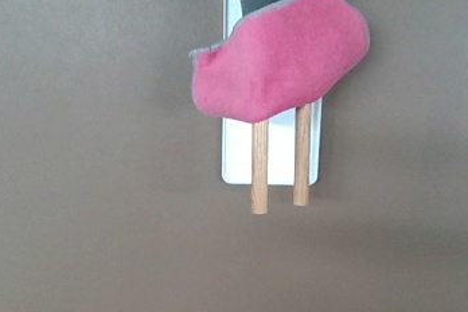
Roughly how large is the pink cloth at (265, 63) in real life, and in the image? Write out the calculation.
Physical size ≈ 17.1 cm
Edge pixels: (192, 96), (365, 20)
Apparent size = √((365 - 192)² + (96 - 20)²) = 189 px
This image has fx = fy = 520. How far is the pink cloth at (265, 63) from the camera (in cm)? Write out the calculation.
Depth = focal length · physical size / apparent size = 520 · 17.1 / 189 = 47.0 cm
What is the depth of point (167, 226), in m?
0.609
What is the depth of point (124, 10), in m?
0.550
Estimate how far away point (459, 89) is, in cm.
55.9
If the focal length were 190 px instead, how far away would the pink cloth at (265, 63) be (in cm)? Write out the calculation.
Depth = focal length · physical size / apparent size = 190 · 17.1 / 189 = 17.2 cm
